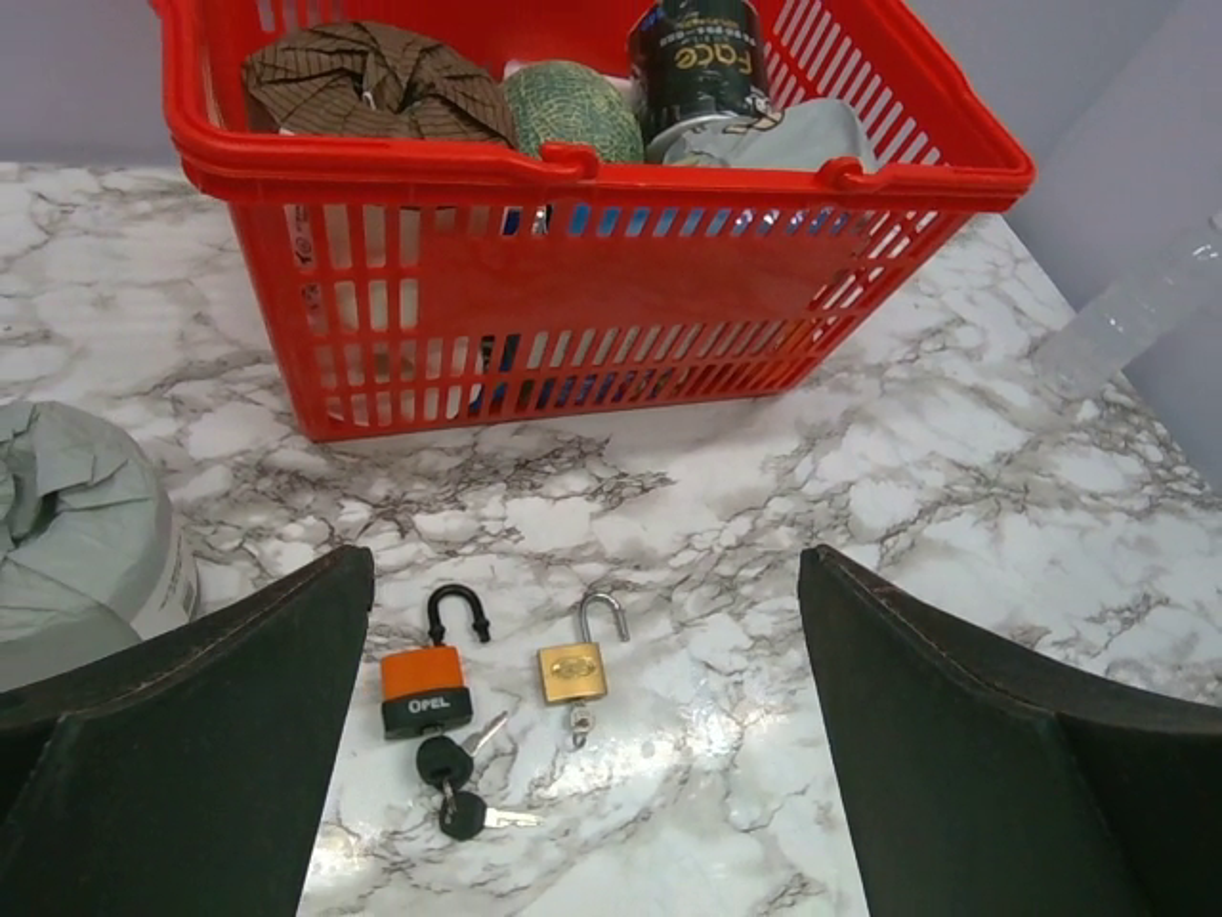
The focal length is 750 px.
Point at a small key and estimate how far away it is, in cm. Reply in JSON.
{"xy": [464, 812], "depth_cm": 38.2}
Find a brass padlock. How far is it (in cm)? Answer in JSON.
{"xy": [575, 677], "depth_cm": 43.1}
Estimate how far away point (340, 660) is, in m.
0.131
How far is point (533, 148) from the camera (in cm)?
47.1
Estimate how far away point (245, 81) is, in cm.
31.8
